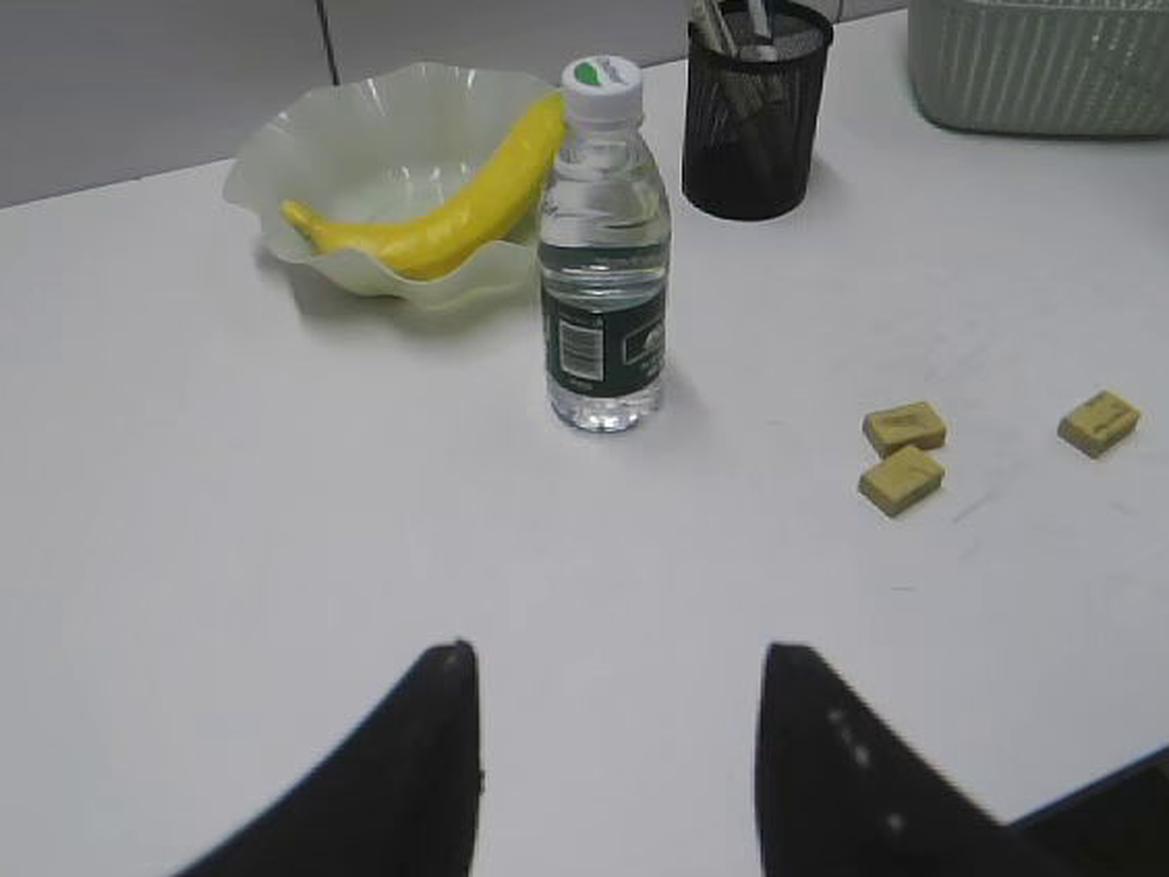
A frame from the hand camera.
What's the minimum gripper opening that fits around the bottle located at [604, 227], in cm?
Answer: 5.4
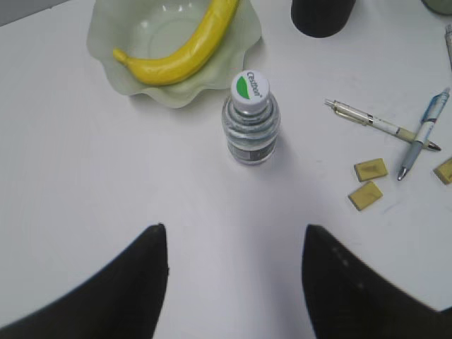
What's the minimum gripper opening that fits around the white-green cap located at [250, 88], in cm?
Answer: 3.0
